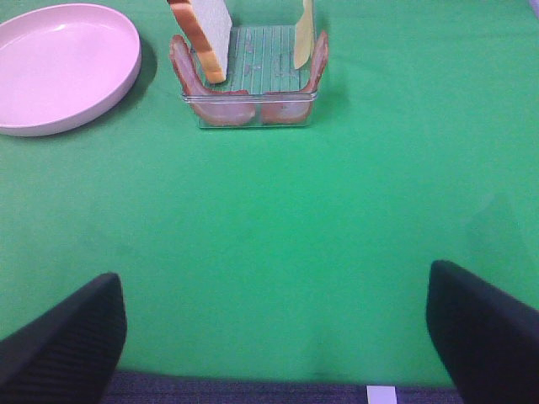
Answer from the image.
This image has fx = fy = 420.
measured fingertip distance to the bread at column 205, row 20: 38 centimeters.
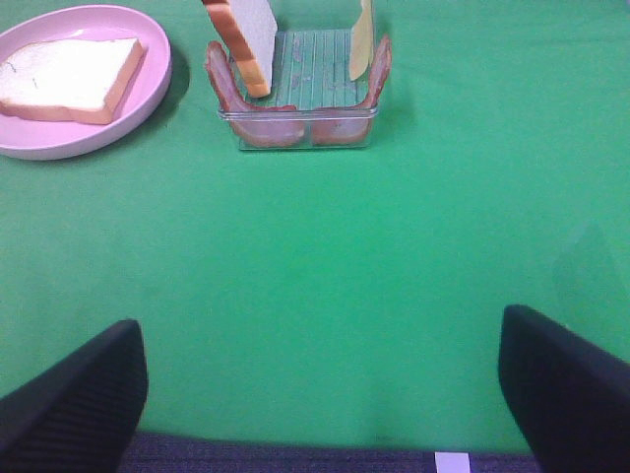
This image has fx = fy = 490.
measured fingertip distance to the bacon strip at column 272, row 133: 32 centimeters.
